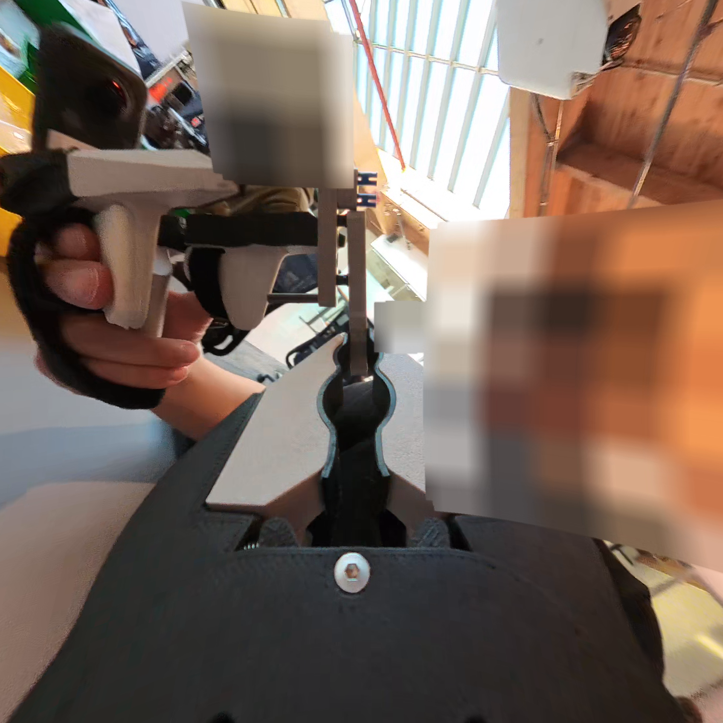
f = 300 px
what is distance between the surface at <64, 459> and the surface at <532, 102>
About 328.9 cm, straight-line.
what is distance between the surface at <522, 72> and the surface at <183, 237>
About 257.4 cm, straight-line.
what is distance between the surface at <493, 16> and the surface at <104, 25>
About 557.4 cm, straight-line.
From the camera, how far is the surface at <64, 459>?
It's about 24.5 cm away.
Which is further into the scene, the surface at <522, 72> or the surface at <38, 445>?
The surface at <522, 72> is deeper.
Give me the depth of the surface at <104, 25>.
110.1 cm, roughly.
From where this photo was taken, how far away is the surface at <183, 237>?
I'd estimate 16.7 cm.
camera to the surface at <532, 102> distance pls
Around 230.7 cm.
